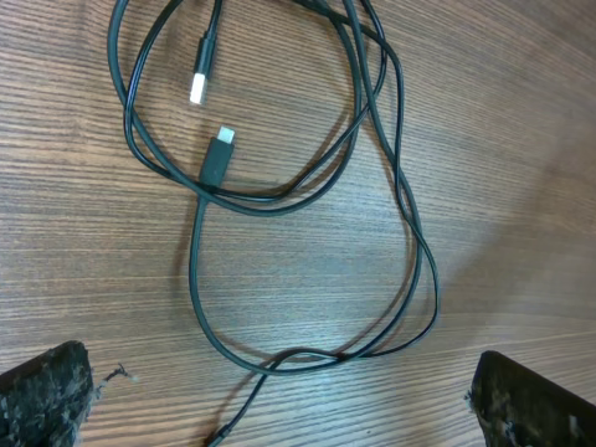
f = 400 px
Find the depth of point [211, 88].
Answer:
~7.8 inches
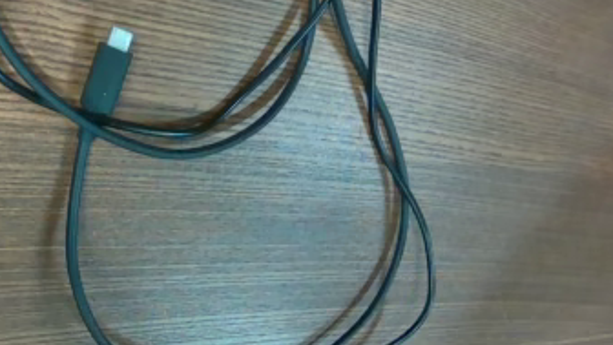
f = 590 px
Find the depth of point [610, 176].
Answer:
~16.6 inches
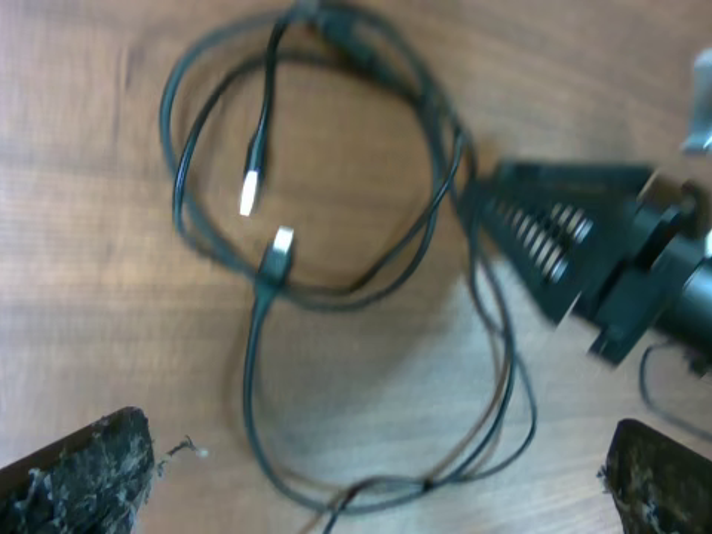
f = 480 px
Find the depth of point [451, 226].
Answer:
~10.5 inches
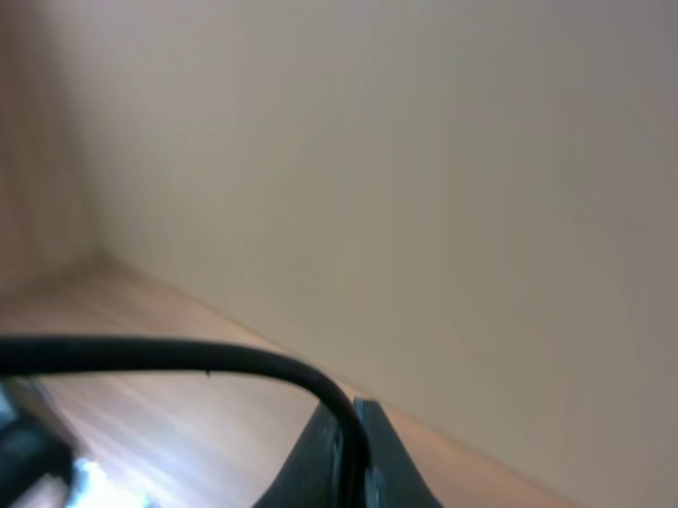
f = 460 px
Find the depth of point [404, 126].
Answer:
~17.5 inches
